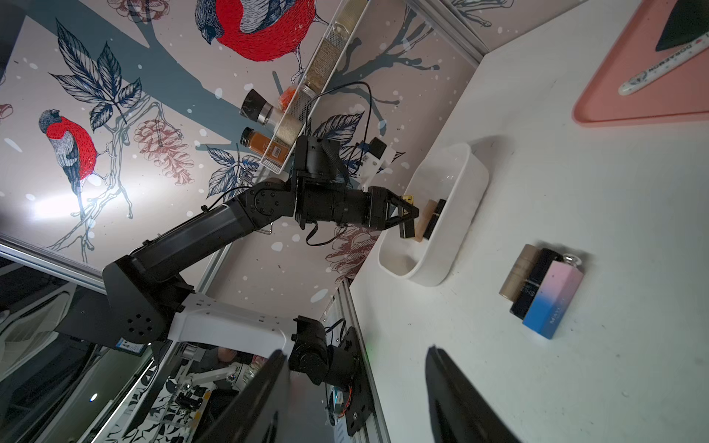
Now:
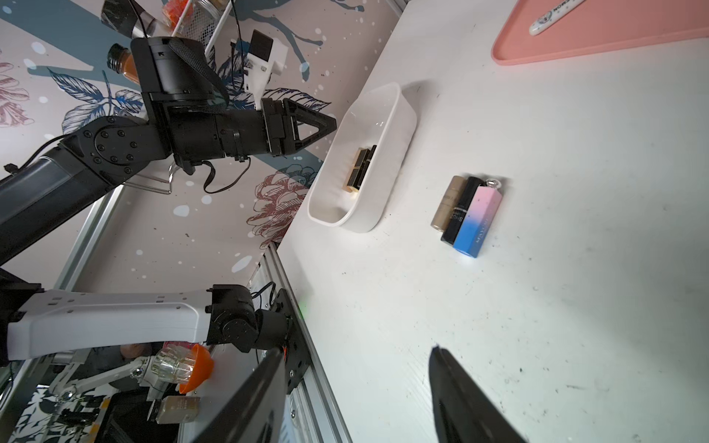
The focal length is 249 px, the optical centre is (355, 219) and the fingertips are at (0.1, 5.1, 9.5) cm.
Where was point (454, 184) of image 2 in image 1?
[526, 254]
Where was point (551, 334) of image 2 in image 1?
out of view
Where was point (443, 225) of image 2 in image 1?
[512, 296]
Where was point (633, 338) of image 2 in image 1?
out of view
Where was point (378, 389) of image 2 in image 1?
out of view
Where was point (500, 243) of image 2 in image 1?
[580, 328]
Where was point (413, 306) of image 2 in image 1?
[478, 377]
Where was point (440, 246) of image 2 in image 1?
[509, 317]
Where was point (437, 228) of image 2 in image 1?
[506, 298]
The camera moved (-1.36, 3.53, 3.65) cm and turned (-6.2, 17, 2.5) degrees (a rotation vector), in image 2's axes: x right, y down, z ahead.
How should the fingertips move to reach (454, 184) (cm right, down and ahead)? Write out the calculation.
Same point in image 1: (526, 254)
Lens distortion: small, but non-square pixels can throw off triangulation
Estimated depth ≈ 29.8 cm
Right of the camera ≈ 11.8 cm
Down from the camera ≈ -3.8 cm
From the fingertips = (right, down, depth) − fingertips = (11.8, -3.8, 29.8) − (0.1, 5.1, 9.5) = (11.7, -8.9, 20.3) cm
Between the fingers? no
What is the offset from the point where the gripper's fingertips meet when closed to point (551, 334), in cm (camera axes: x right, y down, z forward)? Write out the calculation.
Same point in image 1: out of view, so can't triangulate
Estimated depth ≈ 19.8 cm
Right of the camera ≈ 15.6 cm
Down from the camera ≈ 8.6 cm
From the fingertips = (right, down, depth) − fingertips = (15.6, 8.6, 19.8) − (0.1, 5.1, 9.5) = (15.5, 3.5, 10.3) cm
Between the fingers? no
